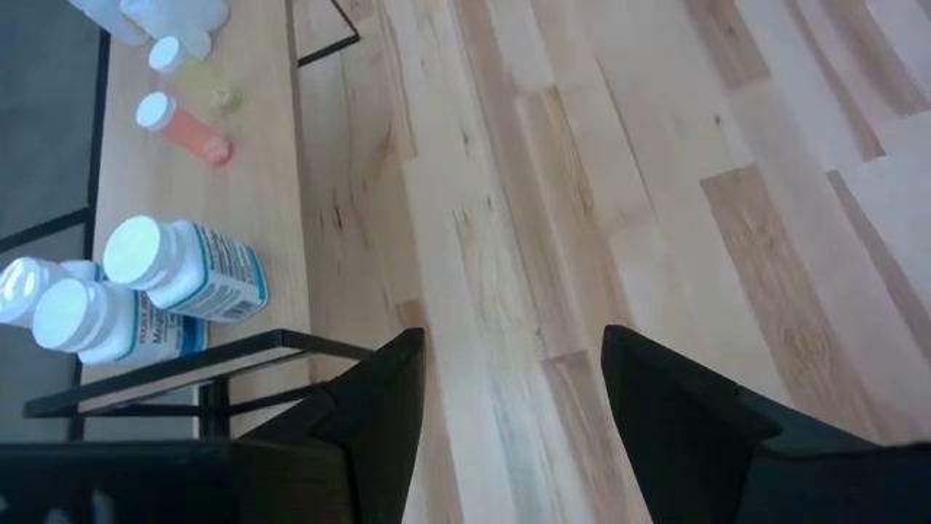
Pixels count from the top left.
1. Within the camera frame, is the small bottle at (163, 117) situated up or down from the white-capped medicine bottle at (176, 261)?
Up
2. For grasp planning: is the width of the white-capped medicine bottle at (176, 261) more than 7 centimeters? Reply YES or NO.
NO
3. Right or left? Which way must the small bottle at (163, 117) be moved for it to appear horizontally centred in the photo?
Right
